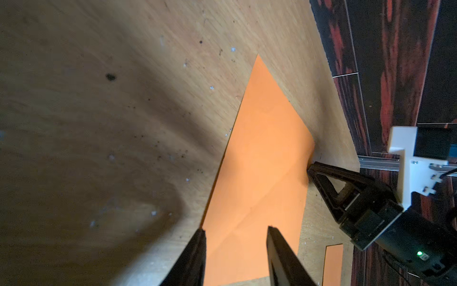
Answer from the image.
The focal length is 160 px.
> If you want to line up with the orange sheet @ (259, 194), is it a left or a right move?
right
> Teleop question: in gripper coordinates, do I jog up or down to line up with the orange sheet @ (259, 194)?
down
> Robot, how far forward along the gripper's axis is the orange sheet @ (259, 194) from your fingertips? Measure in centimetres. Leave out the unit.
6.4
